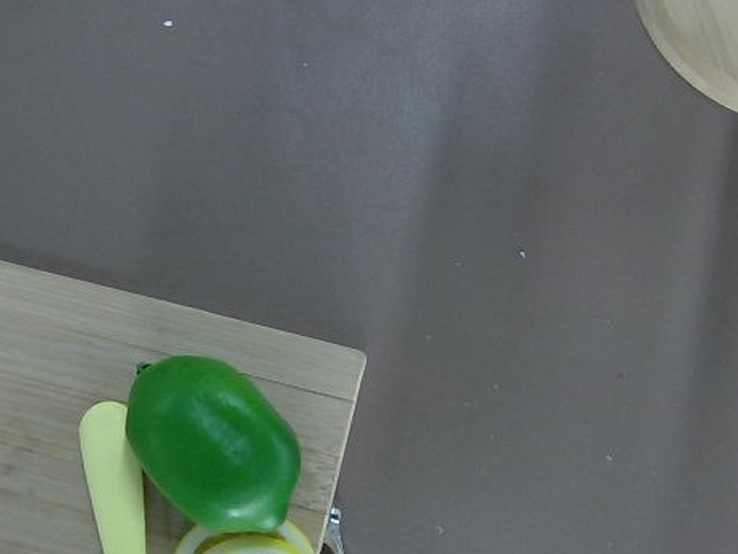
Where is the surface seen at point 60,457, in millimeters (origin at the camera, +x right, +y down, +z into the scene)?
(-120, 70, 282)

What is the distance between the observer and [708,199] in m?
0.330

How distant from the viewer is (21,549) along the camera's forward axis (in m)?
0.276

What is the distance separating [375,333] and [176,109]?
0.128 meters

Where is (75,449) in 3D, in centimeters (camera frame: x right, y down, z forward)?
(-11.4, 6.7, 28.2)

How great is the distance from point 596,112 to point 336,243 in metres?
0.126

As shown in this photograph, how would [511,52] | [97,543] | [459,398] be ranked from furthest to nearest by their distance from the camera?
[511,52] > [459,398] > [97,543]

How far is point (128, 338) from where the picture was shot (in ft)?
0.950

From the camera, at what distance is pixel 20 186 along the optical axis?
1.010ft

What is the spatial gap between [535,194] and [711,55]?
9.4cm

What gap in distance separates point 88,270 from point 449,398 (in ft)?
0.524

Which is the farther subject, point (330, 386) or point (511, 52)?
point (511, 52)

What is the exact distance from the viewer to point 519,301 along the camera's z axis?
318 mm

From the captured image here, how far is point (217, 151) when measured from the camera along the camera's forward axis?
31.7cm

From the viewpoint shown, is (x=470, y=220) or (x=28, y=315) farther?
(x=470, y=220)

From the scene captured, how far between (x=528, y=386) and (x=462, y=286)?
0.050 meters

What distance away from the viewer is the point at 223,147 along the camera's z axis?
12.48 inches

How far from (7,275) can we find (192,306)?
7.4cm

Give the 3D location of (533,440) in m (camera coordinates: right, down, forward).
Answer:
(0.068, 0.068, 0.311)

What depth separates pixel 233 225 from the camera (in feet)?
1.027

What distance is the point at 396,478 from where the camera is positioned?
305 mm

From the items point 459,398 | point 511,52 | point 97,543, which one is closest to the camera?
point 97,543

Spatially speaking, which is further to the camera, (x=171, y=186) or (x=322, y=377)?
(x=171, y=186)
